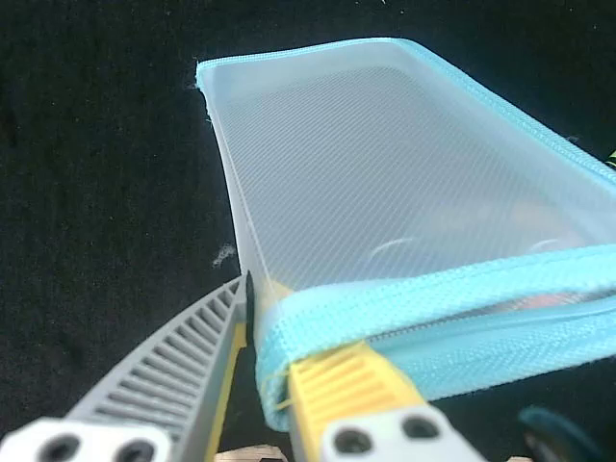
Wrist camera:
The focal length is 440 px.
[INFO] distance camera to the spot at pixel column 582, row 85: 27 cm
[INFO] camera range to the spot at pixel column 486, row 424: 30 cm
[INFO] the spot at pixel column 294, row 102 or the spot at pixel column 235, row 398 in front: the spot at pixel column 294, row 102
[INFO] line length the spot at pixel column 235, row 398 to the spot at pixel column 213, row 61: 21 cm
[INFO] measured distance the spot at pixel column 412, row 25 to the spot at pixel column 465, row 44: 4 cm
